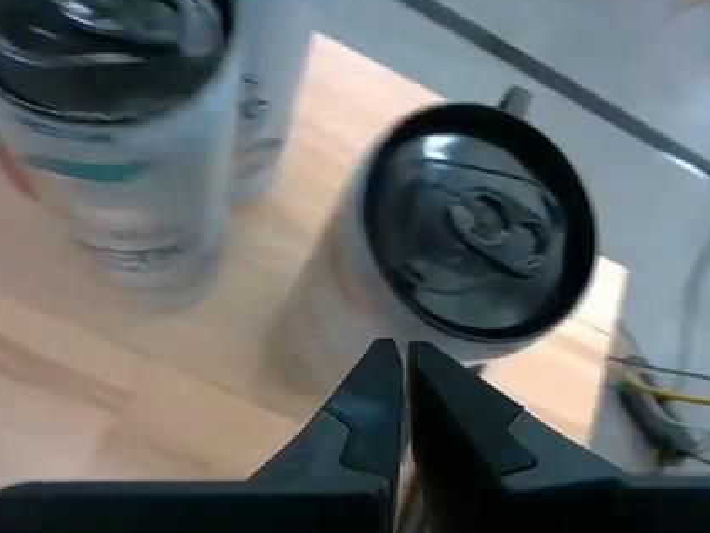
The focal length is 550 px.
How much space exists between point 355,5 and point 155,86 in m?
1.626

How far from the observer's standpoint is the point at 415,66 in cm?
156.5

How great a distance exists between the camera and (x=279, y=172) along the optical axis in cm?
27.8

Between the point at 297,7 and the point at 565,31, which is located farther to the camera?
the point at 565,31

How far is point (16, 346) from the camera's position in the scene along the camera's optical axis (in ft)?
1.166

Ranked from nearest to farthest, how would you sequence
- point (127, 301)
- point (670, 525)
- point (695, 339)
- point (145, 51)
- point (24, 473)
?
point (670, 525), point (145, 51), point (127, 301), point (24, 473), point (695, 339)

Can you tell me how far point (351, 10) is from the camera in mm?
1566

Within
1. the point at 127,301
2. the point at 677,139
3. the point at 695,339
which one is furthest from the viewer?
the point at 677,139

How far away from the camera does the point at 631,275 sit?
1543 millimetres

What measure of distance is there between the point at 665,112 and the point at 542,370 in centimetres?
166.9

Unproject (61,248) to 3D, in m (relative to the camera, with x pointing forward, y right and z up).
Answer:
(0.241, -0.129, 0.008)

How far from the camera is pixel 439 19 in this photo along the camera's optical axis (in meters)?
1.636

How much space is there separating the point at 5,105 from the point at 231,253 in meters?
0.163

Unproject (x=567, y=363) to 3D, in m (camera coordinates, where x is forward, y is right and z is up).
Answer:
(0.448, 0.176, -0.080)

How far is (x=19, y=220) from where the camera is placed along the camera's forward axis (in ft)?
0.788

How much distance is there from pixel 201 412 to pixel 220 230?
0.208 metres

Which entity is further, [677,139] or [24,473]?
[677,139]

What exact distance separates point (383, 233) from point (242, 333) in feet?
0.400

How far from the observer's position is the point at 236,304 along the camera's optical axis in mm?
255

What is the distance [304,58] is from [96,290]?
13.6 centimetres

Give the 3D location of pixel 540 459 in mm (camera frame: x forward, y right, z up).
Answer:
(61, 21, -22)

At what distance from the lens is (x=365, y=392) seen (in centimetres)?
8.0

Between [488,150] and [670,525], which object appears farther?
[488,150]
